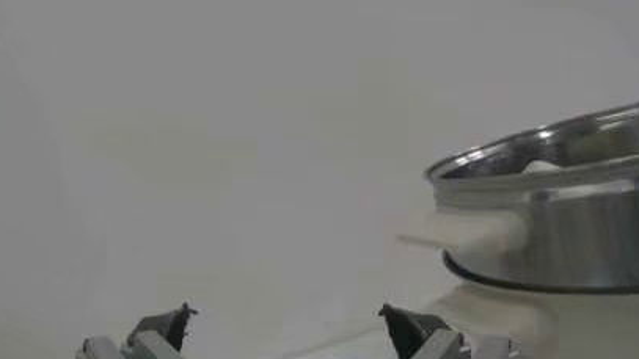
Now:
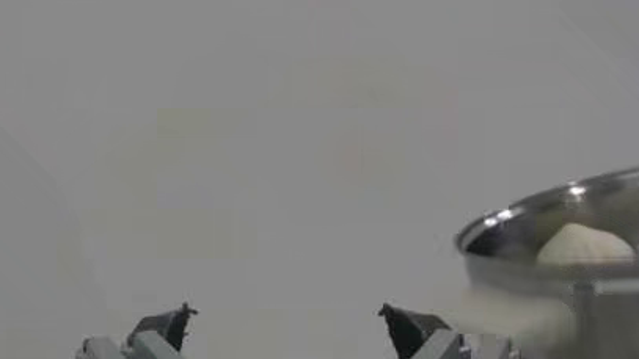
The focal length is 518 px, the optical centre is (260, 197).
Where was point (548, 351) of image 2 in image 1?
[499, 261]
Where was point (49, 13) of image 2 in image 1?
out of view
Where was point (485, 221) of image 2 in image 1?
[456, 160]
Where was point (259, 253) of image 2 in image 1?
[243, 198]
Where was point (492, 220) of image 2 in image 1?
[462, 159]
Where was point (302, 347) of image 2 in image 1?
[281, 290]
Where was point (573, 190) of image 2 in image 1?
[542, 134]
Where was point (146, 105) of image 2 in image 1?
[135, 48]
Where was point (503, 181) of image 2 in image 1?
[480, 135]
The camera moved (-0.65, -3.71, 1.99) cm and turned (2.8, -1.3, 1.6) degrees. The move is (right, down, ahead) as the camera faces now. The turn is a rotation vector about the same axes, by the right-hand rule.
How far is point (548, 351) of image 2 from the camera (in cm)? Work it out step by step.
Match in image 1: (499, 261)
Lens distortion: small
Corrected for the turn = (499, 261) rotated by (-2.8, 1.3, -1.6) degrees = (517, 281)
Parallax in y = 281 - 351 = -70 px
Pixels from centre = 281 - 197 = 84 px
Depth = (focal length · move down - pixels from centre · move ahead) / parallax = (518 · (-3.71) - 84 · 1.99) / (-70) = (-1921.78 - 167.16) / (-70) = -2088.94 / (-70) = 29.8 cm
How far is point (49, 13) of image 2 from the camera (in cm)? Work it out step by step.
Match in image 1: out of view, so can't triangulate
Depth ≈ 62.8 cm
